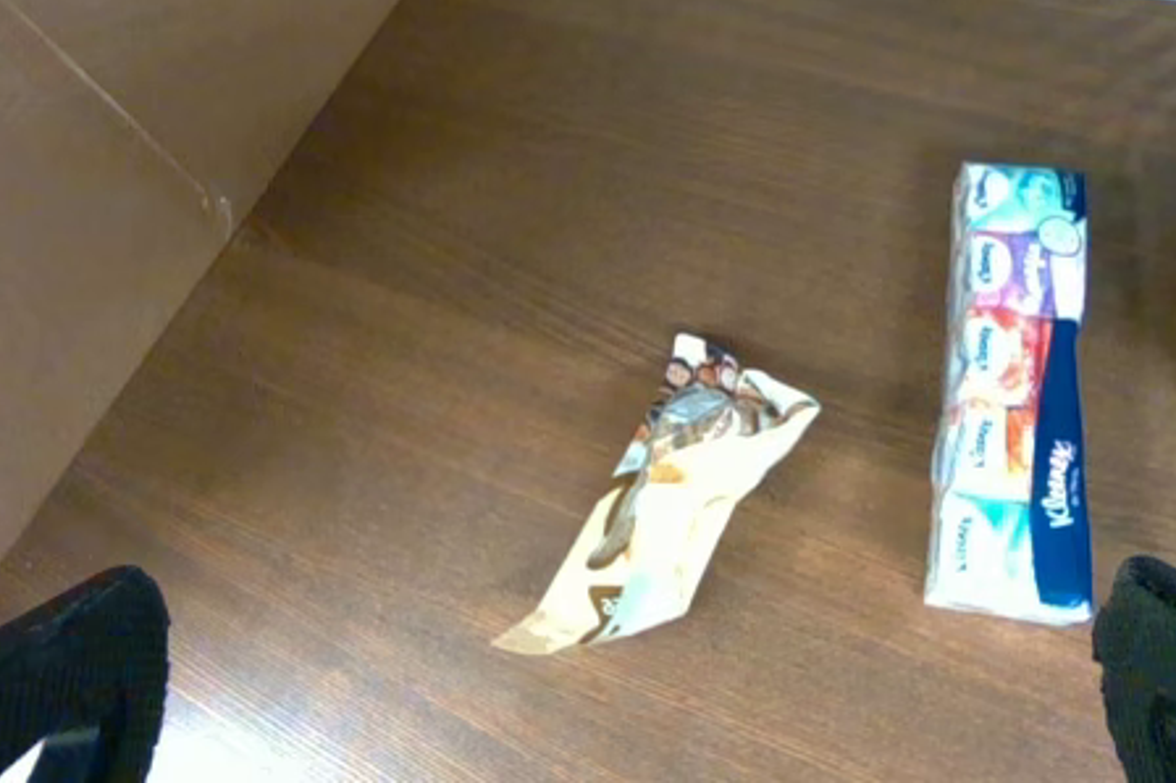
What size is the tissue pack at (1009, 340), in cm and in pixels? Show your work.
Real span ≈ 26.4 cm
Edge pixels: (1009, 164), (1009, 616)
Apparent span = 616 - 164 = 452 px
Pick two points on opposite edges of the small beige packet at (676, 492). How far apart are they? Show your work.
Real span ≈ 17.6 cm
Edge pixels: (587, 642), (750, 369)
Apparent span = √((750 - 587)² + (642 - 369)²) = 318 px
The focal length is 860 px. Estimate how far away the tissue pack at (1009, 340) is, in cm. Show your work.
Depth = focal length · real span / apparent span = 860 · 26.4 / 452 = 50.2 cm
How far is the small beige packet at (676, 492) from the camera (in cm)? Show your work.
Depth = focal length · real span / apparent span = 860 · 17.6 / 318 = 47.6 cm
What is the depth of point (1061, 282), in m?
0.483
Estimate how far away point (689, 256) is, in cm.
59.9
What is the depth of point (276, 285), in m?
0.638
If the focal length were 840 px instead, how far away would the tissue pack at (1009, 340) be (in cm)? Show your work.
Depth = focal length · real span / apparent span = 840 · 26.4 / 452 = 49.1 cm
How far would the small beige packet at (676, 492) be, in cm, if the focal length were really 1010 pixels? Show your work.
Depth = focal length · real span / apparent span = 1010 · 17.6 / 318 = 55.9 cm
